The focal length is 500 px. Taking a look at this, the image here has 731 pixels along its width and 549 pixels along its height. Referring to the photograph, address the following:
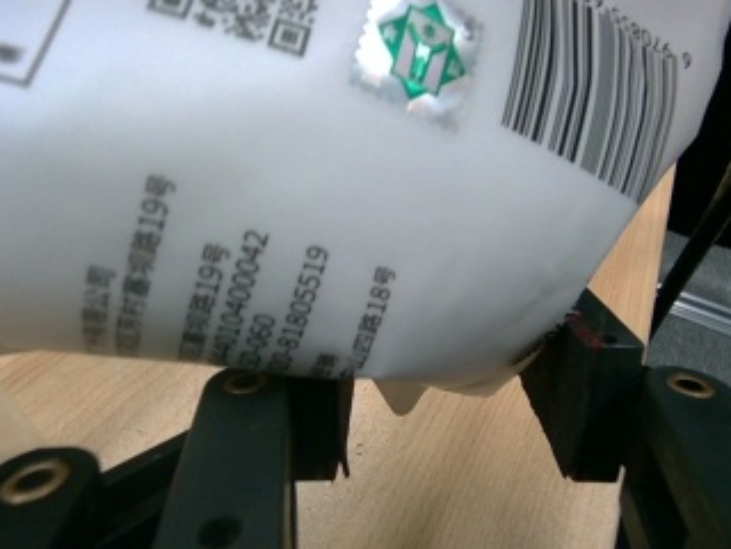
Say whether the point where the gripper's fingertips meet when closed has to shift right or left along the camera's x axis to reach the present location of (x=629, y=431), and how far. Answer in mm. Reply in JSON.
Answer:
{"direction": "right", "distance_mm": 23}

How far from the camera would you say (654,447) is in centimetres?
6.2

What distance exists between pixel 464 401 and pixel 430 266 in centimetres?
11.9

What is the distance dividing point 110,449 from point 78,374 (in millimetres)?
34

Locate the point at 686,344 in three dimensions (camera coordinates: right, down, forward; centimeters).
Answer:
(59.7, 13.0, 88.9)

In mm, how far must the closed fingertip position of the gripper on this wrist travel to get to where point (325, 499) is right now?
70

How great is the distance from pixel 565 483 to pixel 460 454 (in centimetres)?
3.2

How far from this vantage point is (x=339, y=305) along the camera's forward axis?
5.8 cm

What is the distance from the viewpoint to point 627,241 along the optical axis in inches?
9.14

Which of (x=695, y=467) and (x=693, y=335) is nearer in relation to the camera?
(x=695, y=467)

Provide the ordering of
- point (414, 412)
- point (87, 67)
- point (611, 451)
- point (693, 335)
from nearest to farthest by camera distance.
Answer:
point (87, 67), point (611, 451), point (414, 412), point (693, 335)

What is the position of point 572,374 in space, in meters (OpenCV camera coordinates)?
(0.031, 0.015, 0.072)

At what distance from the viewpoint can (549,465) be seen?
0.149 metres

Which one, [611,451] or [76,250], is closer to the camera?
[76,250]

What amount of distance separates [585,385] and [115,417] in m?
0.146

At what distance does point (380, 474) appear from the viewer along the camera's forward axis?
5.77 inches

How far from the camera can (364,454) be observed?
0.497 ft

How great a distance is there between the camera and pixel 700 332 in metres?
0.906

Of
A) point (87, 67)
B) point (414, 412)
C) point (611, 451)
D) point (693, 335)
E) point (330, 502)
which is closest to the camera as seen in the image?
point (87, 67)

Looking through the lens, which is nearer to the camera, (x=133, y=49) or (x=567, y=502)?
(x=133, y=49)

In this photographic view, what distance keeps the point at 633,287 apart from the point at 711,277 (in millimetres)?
949

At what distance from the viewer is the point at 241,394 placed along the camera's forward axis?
0.066 m

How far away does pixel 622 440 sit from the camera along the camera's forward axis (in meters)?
0.070

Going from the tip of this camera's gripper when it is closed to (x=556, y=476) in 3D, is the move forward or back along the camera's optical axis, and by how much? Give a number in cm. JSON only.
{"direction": "forward", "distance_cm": 3.4}

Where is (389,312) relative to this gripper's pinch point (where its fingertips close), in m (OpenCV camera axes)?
(-0.013, -0.002, -0.052)

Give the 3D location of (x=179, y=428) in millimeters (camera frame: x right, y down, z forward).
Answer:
(-58, 48, 156)

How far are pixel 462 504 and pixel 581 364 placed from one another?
0.293 feet
